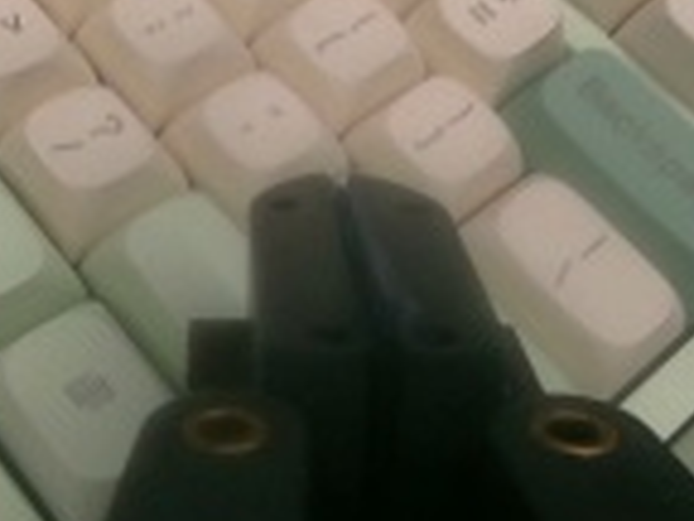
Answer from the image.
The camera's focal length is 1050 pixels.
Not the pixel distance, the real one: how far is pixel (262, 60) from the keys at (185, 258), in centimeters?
About 3.5 centimeters
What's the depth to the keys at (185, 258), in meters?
About 0.116 meters
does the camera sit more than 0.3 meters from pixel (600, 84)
No
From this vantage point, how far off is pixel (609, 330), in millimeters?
About 126 millimeters
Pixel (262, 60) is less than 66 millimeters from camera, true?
No
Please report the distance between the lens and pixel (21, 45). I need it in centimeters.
About 12.5 centimeters
